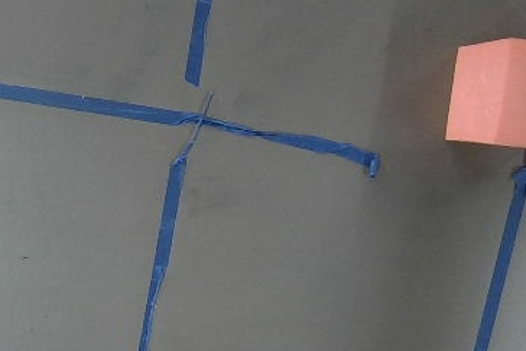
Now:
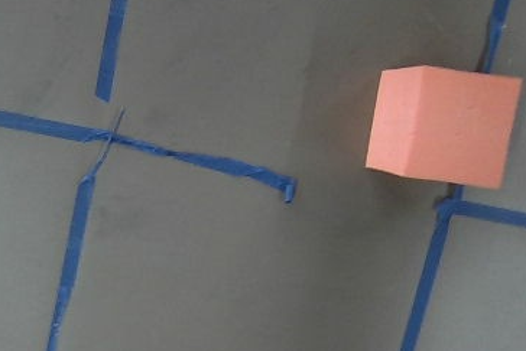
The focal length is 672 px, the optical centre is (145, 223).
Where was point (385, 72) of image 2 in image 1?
[462, 49]
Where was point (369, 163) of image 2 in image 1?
[449, 137]
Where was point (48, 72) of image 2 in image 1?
[140, 60]
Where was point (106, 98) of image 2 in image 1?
[195, 83]
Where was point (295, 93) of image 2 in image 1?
[377, 71]
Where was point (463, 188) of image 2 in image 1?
out of view
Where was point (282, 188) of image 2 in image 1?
[366, 163]
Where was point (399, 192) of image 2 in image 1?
[478, 163]
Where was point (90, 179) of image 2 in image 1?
[181, 161]
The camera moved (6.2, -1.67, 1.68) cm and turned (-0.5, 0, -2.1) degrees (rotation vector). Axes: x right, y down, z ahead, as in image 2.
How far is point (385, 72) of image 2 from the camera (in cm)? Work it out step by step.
Same point in image 1: (462, 49)
Lens distortion: small
With the camera's turn undone = (462, 49) rotated by (0.5, 0, 2.1) degrees = (469, 55)
Parallax in x = 469 - 385 = 84 px
Pixels from centre = 469 - 145 = 324 px
Depth = (focal length · move right - pixels from centre · move ahead) / parallax = (672 · 6.2 - 324 · 1.68) / 84 = (4166.4 - 544.32) / 84 = 3622.08 / 84 = 43.1 cm
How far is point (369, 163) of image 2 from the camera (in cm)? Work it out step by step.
Same point in image 1: (449, 137)
Lens distortion: small
With the camera's turn undone = (449, 137) rotated by (0.5, 0, 2.1) degrees = (452, 142)
Parallax in x = 452 - 369 = 83 px
Pixels from centre = 452 - 145 = 307 px
Depth = (focal length · move right - pixels from centre · move ahead) / parallax = (672 · 6.2 - 307 · 1.68) / 83 = (4166.4 - 515.76) / 83 = 3650.64 / 83 = 44.0 cm
